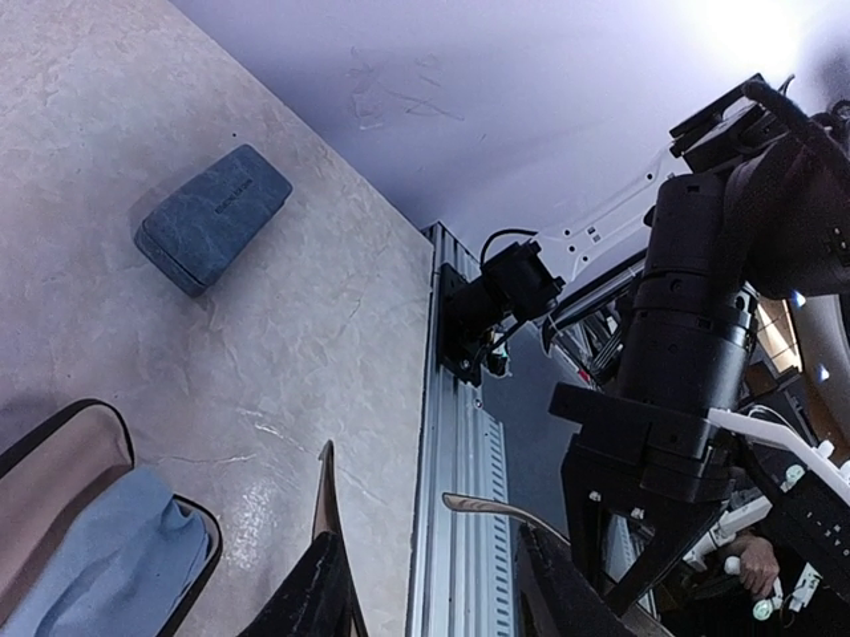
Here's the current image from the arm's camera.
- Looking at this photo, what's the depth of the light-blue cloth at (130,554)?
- The camera depth at the light-blue cloth is 164 mm.
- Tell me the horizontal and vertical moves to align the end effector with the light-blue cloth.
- To center the light-blue cloth on the tool axis, the gripper moves 135 mm left and 80 mm down.
